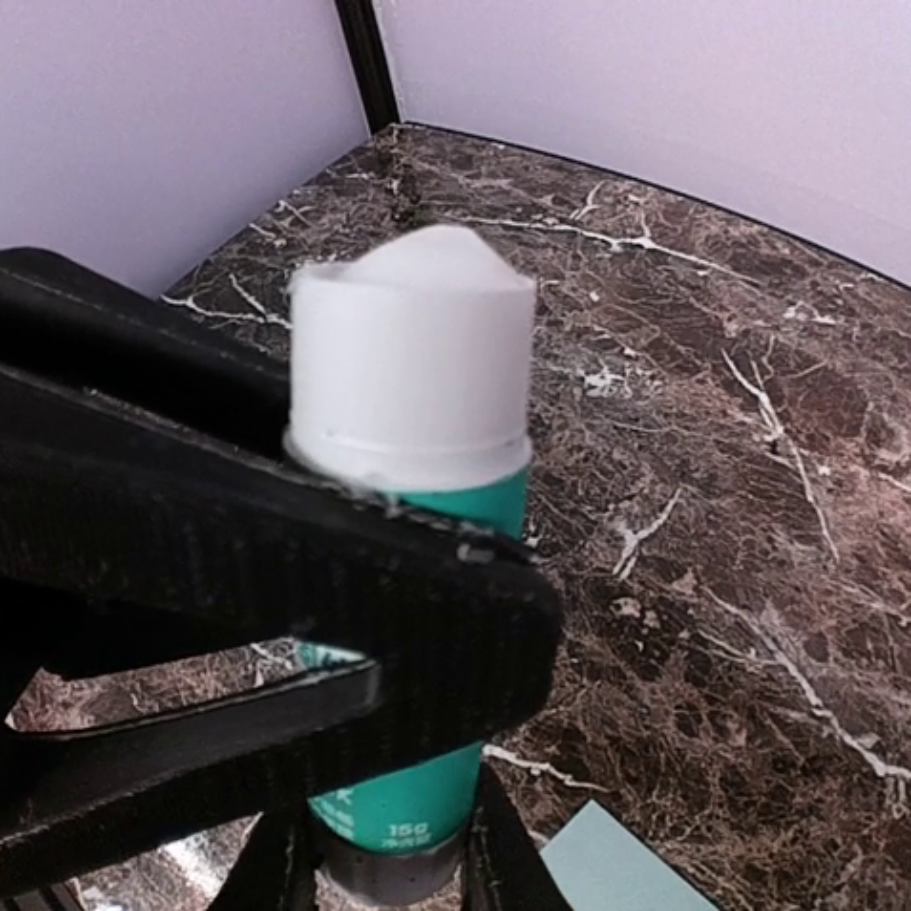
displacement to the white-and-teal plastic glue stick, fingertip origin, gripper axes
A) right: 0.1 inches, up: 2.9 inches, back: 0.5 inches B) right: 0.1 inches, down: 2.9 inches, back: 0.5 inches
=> A) right: 0.1 inches, up: 2.9 inches, back: 0.5 inches
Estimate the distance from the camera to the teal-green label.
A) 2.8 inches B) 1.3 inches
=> A) 2.8 inches
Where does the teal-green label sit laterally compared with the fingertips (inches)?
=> right: 0.1 inches
